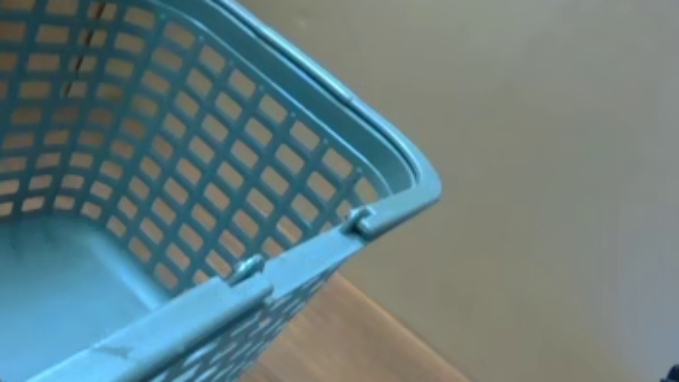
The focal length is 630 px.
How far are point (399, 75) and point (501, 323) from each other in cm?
32.4

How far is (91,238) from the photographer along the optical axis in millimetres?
555

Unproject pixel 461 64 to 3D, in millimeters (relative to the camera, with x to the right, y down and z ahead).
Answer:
(138, -144, 705)

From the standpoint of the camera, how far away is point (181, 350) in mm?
180

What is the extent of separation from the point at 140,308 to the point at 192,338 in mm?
378

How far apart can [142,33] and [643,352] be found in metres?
0.627

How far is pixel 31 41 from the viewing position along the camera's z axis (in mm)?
421

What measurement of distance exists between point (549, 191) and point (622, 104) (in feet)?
0.394

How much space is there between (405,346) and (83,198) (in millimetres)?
419

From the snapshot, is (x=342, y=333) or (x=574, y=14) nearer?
(x=574, y=14)

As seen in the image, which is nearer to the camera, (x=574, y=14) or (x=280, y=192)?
(x=280, y=192)

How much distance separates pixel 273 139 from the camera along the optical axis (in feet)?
1.619

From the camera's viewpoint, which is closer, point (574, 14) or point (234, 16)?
point (234, 16)

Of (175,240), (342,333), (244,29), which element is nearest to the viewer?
(244,29)

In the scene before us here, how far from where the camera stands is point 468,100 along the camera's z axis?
71.1 centimetres

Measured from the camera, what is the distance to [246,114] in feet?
1.639

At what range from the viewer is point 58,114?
48.4 cm

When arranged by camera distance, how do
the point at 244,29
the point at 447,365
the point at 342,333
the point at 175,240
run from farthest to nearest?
the point at 447,365, the point at 342,333, the point at 175,240, the point at 244,29

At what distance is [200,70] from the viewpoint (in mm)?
506

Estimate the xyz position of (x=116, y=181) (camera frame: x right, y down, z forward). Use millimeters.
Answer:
(-198, -9, 550)

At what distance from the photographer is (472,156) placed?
725 mm

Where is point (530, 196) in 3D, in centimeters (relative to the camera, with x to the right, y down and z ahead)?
(21.8, 0.6, 71.2)

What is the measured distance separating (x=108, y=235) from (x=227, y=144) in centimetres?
15.0
